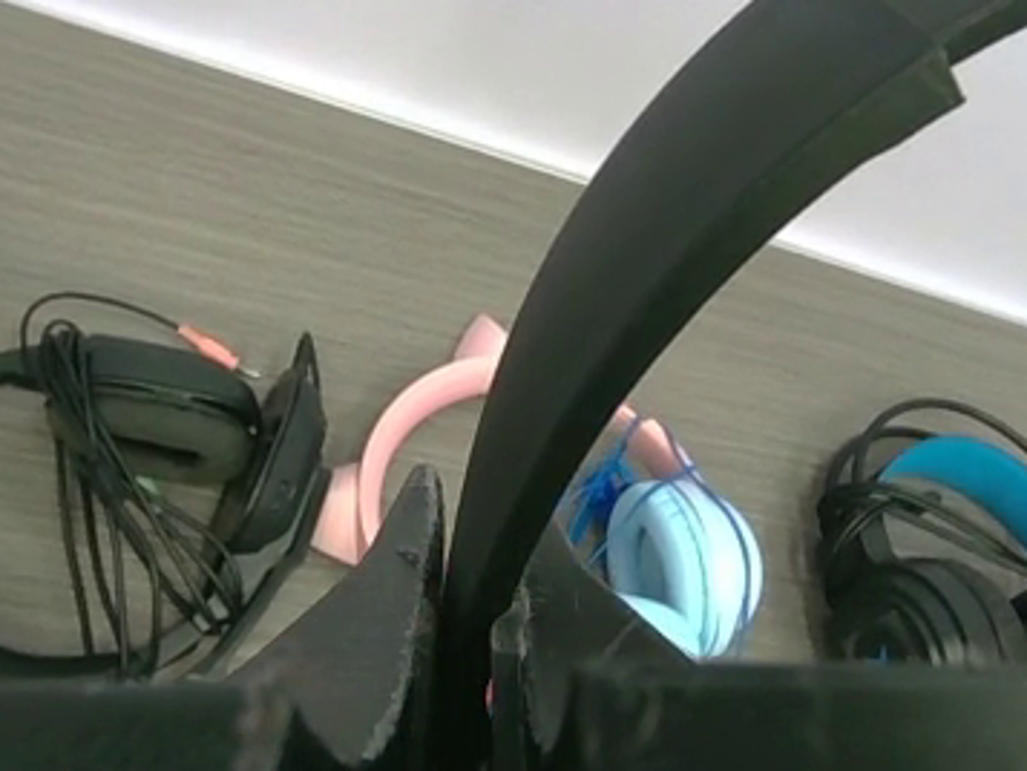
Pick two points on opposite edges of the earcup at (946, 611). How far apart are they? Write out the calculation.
Actual size ≈ 9.0 cm
Opposite edges: (832, 611), (1014, 611)
Size in the image = 1014 − 832 = 182 px
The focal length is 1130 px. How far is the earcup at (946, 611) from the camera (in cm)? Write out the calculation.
Depth = focal length × actual size ÷ size in the image = 1130 × 9.0 ÷ 182 = 55.9 cm
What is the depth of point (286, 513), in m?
0.484
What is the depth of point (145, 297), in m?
0.563
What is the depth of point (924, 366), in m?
0.762
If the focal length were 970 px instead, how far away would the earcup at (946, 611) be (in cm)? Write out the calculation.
Depth = focal length × actual size ÷ size in the image = 970 × 9.0 ÷ 182 = 48.0 cm
